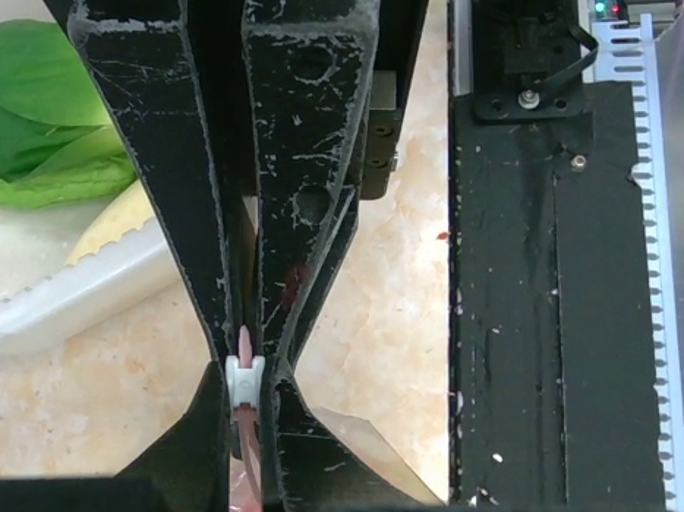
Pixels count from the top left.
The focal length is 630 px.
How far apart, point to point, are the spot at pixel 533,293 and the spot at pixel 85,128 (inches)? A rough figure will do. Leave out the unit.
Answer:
12
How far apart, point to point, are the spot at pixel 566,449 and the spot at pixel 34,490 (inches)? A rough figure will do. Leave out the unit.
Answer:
16
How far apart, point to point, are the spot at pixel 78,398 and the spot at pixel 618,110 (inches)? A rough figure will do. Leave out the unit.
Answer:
16
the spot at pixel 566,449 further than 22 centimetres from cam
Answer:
yes
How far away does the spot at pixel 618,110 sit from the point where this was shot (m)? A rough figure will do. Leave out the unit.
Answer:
0.45
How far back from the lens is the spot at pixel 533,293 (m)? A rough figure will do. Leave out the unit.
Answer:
0.42
